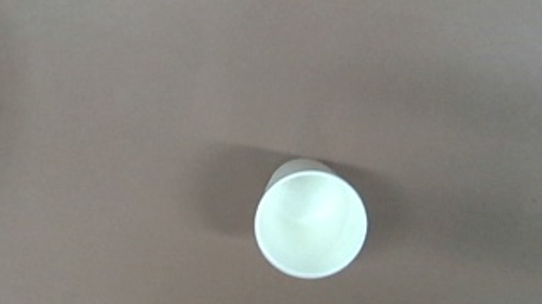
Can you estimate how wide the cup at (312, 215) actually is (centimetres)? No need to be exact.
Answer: Just about 8 centimetres.
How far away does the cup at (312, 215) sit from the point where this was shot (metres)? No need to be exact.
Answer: 0.49 metres or so.
